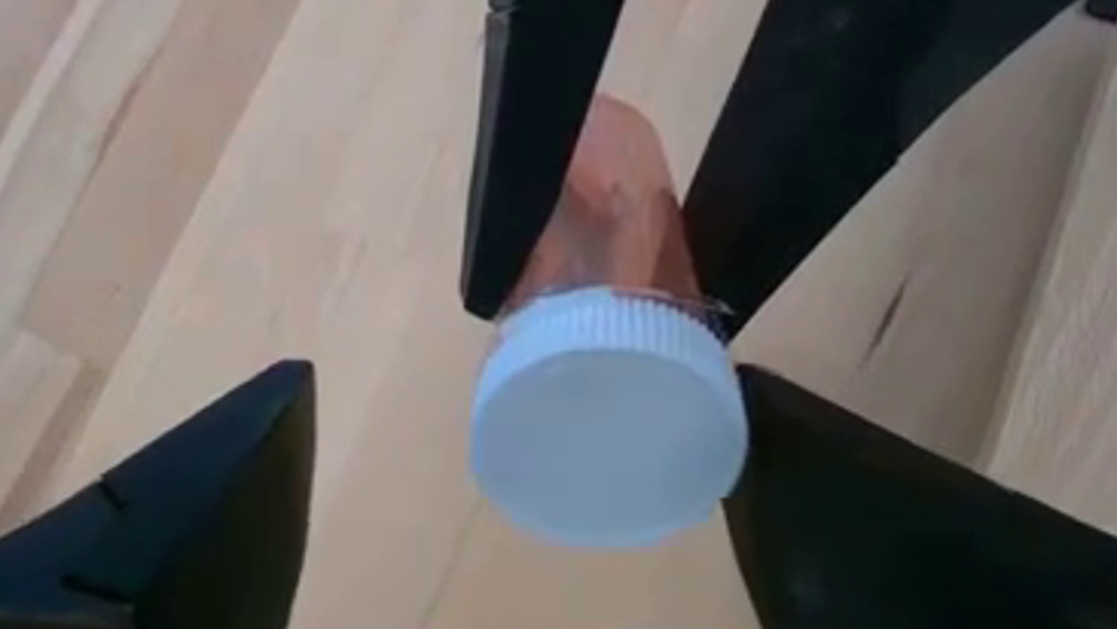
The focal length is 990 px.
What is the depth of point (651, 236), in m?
0.12
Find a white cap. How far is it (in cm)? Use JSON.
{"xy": [608, 435], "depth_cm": 9.4}
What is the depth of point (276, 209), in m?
0.37
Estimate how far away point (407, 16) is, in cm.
37.9
